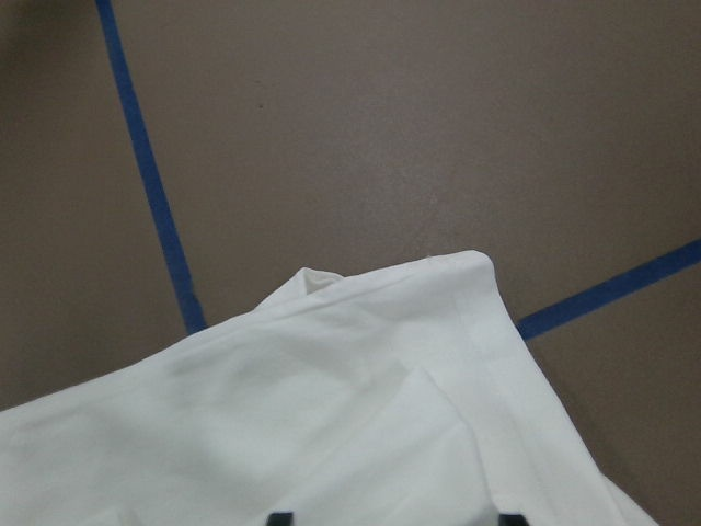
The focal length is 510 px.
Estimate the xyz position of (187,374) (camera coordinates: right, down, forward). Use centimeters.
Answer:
(-7.3, 5.0, 22.5)

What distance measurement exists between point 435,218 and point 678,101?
154 mm

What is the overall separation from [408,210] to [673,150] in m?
0.143

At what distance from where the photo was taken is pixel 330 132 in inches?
11.52

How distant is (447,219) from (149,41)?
24.2 centimetres

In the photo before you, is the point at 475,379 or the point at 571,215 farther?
the point at 571,215

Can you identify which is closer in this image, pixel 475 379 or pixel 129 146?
pixel 475 379

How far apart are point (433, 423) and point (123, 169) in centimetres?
22.4

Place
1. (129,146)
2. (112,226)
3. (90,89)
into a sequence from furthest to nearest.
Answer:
(90,89)
(129,146)
(112,226)

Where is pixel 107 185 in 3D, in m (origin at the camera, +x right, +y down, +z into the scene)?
(-0.140, -0.043, 0.290)

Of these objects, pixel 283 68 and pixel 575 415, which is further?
pixel 283 68

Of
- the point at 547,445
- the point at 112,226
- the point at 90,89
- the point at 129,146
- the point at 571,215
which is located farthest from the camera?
the point at 90,89

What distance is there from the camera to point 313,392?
0.218 meters

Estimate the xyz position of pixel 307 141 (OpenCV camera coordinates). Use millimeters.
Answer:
(-26, -69, 291)

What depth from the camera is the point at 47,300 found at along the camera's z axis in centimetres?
25.9

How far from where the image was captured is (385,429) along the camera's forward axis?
19.9 centimetres

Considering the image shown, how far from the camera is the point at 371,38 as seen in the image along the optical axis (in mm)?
324

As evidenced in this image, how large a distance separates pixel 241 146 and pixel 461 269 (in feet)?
0.488

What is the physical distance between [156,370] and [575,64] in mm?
284

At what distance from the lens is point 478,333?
0.222 meters

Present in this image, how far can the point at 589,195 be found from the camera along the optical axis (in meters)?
0.258

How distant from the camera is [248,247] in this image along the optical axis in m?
0.263

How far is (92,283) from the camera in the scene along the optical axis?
261 mm
